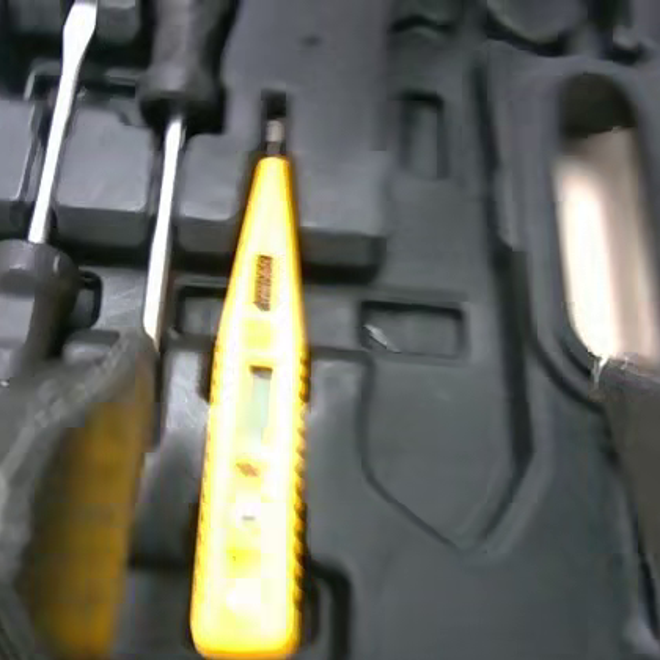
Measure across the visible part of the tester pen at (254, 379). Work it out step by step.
Physical size ≈ 2.1 cm
Edges: (211, 378), (308, 382)
Size in the image = sqrt((308 - 211)^2 + (382 - 378)^2) = 97 px
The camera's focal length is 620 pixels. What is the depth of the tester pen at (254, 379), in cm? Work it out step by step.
Depth = focal length * physical size / size in the image = 620 * 2.1 / 97 = 13.4 cm
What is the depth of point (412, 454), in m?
0.14
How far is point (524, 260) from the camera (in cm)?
15.5
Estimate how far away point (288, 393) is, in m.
0.13
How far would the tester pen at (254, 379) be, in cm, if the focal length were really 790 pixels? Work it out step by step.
Depth = focal length * physical size / size in the image = 790 * 2.1 / 97 = 17.1 cm
